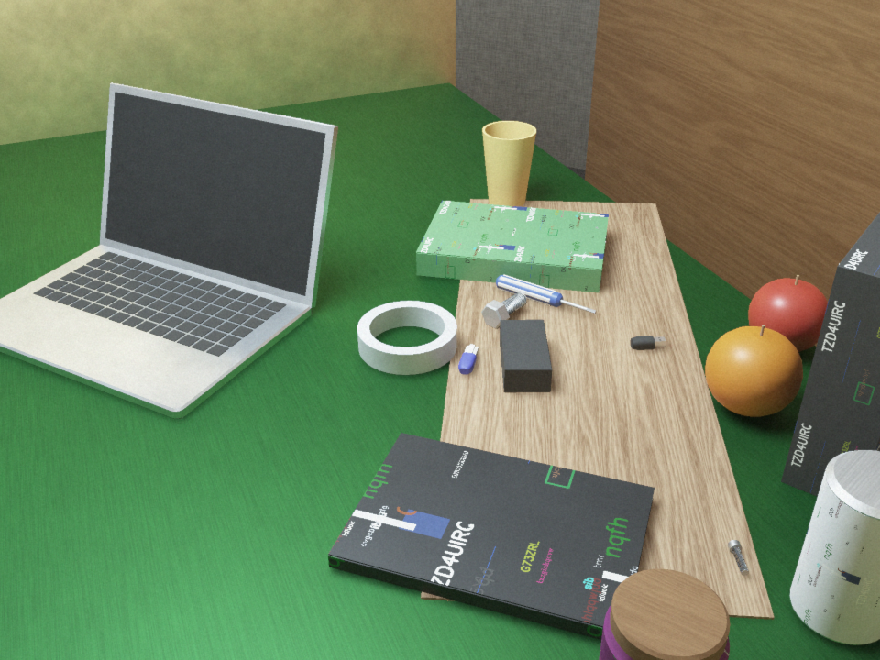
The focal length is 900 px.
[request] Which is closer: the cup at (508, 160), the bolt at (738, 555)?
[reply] the bolt
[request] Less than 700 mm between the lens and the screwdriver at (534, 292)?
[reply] nope
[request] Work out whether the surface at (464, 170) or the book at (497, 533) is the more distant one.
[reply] the surface at (464, 170)
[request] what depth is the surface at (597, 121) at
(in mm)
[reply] ~1808 mm
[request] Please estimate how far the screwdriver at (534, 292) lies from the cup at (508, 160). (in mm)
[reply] ~240 mm
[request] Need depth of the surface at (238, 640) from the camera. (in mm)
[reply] ~615 mm
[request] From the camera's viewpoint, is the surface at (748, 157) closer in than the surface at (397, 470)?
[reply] nope
